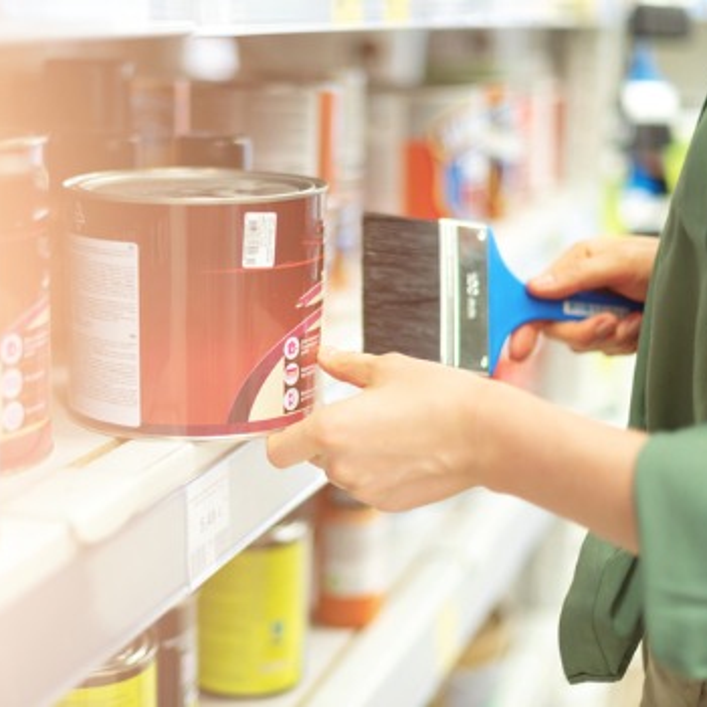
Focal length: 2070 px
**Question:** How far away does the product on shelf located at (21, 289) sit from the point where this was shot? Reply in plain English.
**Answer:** Seen from the camera, the product on shelf located at (21, 289) lies at a depth of 1.14 m.

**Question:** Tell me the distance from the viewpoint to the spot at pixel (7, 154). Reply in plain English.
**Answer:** The camera sees the spot at pixel (7, 154) at a depth of 1.10 m.

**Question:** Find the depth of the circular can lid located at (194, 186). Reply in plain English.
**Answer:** The image puts the circular can lid located at (194, 186) at a depth of 1.34 m.

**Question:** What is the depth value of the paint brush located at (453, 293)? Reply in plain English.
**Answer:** Along the camera's viewing axis, the paint brush located at (453, 293) is 1.43 m out.

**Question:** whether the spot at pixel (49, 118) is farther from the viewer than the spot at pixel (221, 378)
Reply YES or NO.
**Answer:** YES.

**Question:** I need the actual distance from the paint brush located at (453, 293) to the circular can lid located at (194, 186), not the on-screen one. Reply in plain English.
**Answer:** distance from the paint brush located at (453, 293) to the circular can lid located at (194, 186) is roughly 0.21 m

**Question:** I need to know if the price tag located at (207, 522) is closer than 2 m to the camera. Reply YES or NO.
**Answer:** YES.

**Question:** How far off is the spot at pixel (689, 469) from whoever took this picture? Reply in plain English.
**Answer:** From the viewpoint of this photo, the spot at pixel (689, 469) is 1.12 m away.

